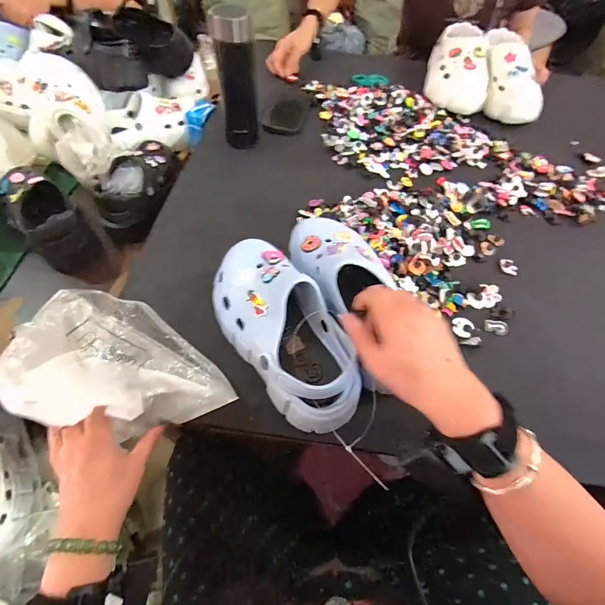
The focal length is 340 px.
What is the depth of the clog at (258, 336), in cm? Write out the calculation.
Edges: (229, 249), (350, 420)
Physical size ≈ 24.1 cm
Size in the image = sqrt((350 - 229)^2 + (420 - 249)^2) = 209 px
Depth = focal length * physical size / size in the image = 340 * 24.1 / 209 = 39.2 cm
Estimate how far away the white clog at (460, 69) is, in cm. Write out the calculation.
Edges: (459, 22), (459, 115)
Physical size ≈ 21.2 cm
Size in the image = 115 - 22 = 93 px
Depth = focal length * physical size / size in the image = 340 * 21.2 / 93 = 77.5 cm
